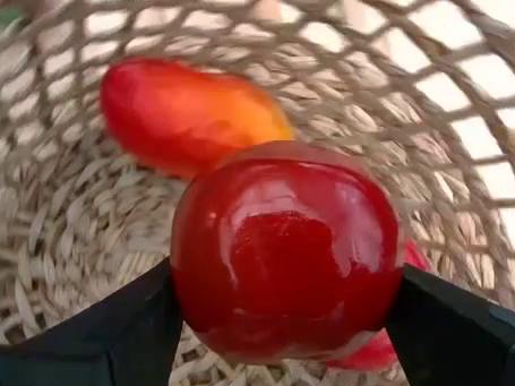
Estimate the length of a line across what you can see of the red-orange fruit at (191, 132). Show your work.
Actual size: about 6.1 cm
Edge pixels: (181, 177), (207, 72)
Apparent size = sqrt((207 - 181)^2 + (177 - 72)^2) = 108 px
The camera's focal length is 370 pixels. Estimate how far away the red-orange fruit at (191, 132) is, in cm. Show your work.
Distance from the camera = focal length * actual size / apparent size = 370 * 6.1 / 108 = 20.9 cm
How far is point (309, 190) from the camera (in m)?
0.082
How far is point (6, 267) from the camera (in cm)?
23.1
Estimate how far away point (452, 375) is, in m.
0.072
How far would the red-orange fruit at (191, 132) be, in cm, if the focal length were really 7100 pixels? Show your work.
Distance from the camera = focal length * actual size / apparent size = 7100 * 6.1 / 108 = 401.0 cm
